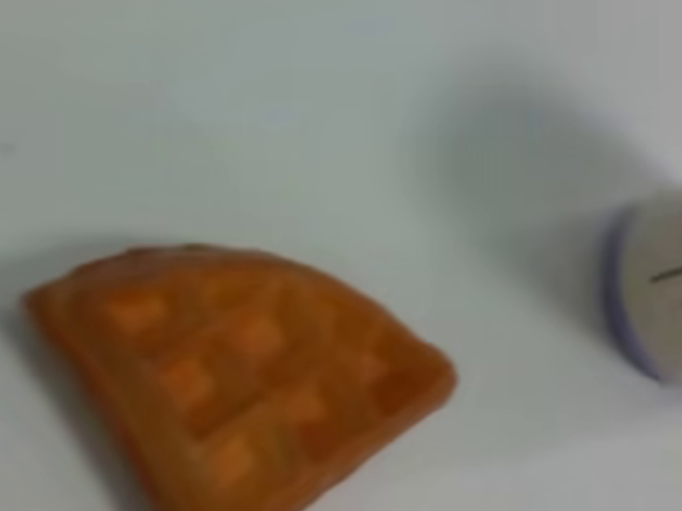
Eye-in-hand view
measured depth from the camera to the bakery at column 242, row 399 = 296 millimeters
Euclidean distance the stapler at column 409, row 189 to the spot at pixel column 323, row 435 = no stapler in view
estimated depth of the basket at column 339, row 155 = not in view
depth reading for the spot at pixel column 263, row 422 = 296 millimeters
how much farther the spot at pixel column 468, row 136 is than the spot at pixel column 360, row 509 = 52 millimeters
